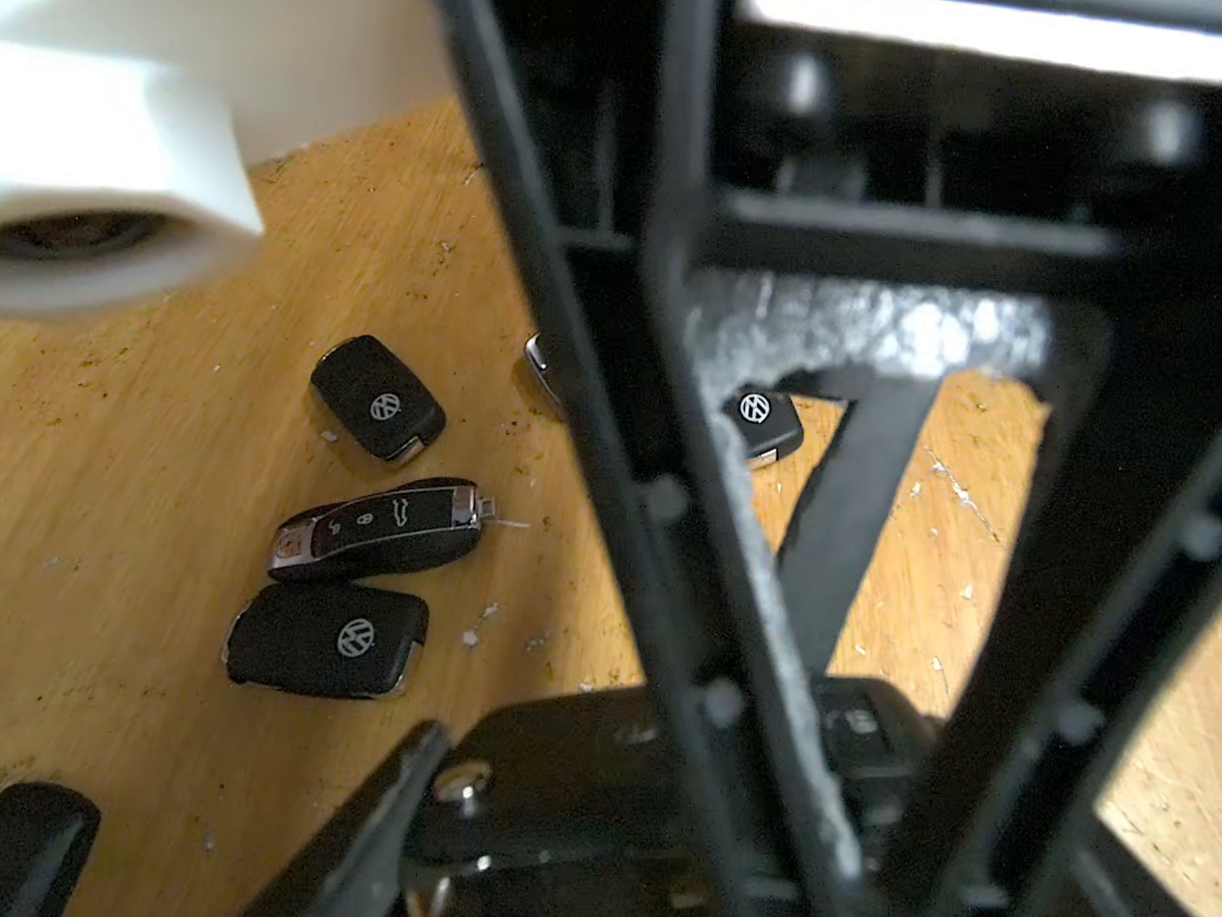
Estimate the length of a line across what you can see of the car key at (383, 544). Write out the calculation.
Real span ≈ 2.7 cm
Opposite edges: (371, 495), (390, 572)
Span in pixels = sqrt((390 - 371)^2 + (572 - 495)^2) = 79 px
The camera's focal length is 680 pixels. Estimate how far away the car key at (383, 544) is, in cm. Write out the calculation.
Depth = focal length * real span / span in pixels = 680 * 2.7 / 79 = 23.2 cm
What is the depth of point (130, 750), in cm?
22.6
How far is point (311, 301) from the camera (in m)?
0.335
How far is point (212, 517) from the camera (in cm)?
27.3
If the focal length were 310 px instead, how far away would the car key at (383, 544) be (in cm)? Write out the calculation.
Depth = focal length * real span / span in pixels = 310 * 2.7 / 79 = 10.6 cm
